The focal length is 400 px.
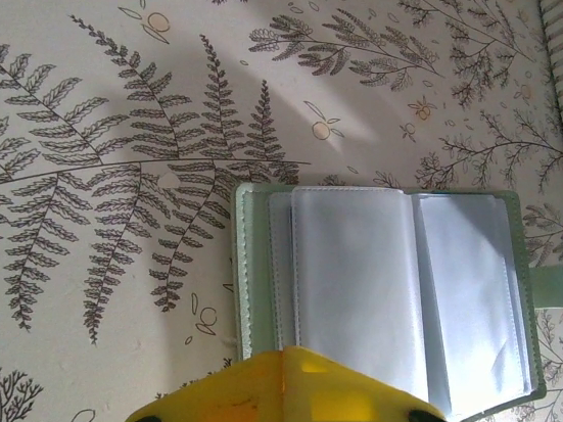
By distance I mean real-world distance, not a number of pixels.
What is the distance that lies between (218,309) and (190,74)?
3.31 inches

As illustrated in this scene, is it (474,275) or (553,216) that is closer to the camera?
(474,275)

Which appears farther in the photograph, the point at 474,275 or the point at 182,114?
the point at 474,275

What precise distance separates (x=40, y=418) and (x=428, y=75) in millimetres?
215

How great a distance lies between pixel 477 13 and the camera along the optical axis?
0.777 feet

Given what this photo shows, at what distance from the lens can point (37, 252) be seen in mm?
112

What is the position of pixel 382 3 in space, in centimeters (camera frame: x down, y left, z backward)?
(-10.3, -5.0, -20.0)

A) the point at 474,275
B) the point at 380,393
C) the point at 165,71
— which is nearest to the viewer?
the point at 380,393

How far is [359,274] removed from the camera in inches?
5.75

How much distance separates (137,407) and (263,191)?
78mm

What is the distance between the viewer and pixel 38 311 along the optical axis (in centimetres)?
10.9

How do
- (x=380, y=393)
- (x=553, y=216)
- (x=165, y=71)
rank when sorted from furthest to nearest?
(x=553, y=216) > (x=165, y=71) > (x=380, y=393)

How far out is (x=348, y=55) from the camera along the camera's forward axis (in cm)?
18.3

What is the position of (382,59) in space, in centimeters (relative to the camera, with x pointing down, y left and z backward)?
(-7.2, -4.8, -19.2)

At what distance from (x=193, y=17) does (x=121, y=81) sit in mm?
39

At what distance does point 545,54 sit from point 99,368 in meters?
0.311

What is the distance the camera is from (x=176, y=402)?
2.65 inches

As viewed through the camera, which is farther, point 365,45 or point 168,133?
point 365,45

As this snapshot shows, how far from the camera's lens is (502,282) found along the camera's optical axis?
0.189 m

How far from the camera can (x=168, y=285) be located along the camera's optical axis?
0.127 m

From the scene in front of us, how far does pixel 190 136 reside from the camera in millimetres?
140

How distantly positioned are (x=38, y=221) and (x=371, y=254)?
112mm

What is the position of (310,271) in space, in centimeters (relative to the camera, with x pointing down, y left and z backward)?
(2.1, -1.0, -13.7)
